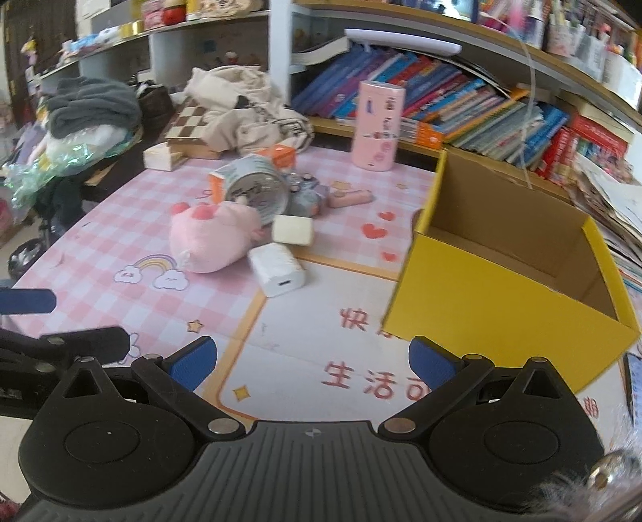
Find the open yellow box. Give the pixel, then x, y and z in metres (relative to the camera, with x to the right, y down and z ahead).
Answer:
(505,288), at (0.148, 0.015, 0.193)

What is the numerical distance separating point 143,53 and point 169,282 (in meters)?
1.110

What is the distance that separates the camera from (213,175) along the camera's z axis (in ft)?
1.302

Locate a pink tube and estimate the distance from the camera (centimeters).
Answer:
[350, 198], 44.0 centimeters

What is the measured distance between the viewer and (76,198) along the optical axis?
1.507ft

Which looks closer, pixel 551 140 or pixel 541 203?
pixel 541 203

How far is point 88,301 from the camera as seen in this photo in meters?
0.286

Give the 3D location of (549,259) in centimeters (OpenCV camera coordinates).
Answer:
(36.2, -1.3, 35.0)

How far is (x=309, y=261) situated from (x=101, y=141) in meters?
0.494

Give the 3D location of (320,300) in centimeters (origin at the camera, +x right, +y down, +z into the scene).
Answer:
(1.0, 3.3, 31.0)

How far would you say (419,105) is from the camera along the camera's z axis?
0.566 metres

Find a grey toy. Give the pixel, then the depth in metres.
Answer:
(306, 196), 0.390 metres

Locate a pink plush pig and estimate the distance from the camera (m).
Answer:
(208, 237), 0.280 m

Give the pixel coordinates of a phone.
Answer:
(633,385)

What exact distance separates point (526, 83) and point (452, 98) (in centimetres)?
25.3

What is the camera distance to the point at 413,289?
23.2 cm

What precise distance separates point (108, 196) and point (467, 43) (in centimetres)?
86.3

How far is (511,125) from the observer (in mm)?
511

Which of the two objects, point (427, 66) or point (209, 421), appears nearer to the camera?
point (209, 421)

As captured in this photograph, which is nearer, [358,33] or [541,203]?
[541,203]

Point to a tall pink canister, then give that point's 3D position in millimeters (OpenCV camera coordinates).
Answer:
[378,124], at (120, -254, 479)

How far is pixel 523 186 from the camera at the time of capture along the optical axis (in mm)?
317

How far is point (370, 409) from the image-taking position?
0.227 m
